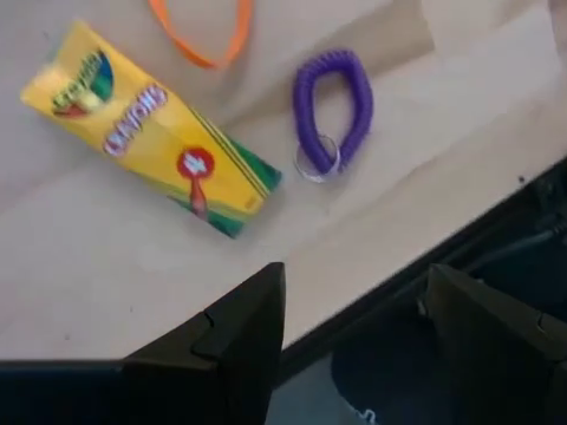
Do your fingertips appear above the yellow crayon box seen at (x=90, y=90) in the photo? No.
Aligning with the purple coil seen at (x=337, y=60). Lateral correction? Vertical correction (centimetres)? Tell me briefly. 0.3 cm left and 6.2 cm up in the gripper's frame.
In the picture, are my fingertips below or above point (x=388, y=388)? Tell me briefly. In the picture, the fingertips are above point (x=388, y=388).
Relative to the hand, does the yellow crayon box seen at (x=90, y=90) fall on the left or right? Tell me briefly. Easy: left.
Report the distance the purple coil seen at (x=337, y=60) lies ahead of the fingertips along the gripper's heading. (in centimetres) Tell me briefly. Approximately 8.9 cm.
